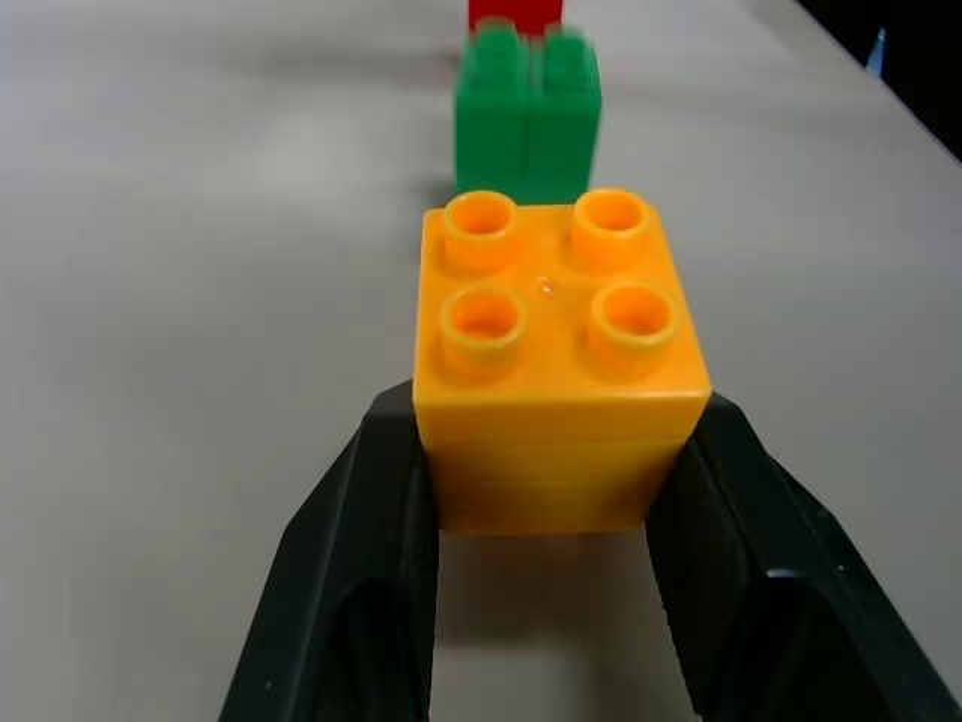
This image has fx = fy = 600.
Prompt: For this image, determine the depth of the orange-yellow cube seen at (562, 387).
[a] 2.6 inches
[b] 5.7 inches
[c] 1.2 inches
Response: a

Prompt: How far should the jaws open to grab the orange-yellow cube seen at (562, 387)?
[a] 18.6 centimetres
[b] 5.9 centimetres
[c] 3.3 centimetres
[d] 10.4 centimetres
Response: c

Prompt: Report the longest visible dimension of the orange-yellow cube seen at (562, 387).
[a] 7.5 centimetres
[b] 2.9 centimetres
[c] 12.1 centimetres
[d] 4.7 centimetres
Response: d

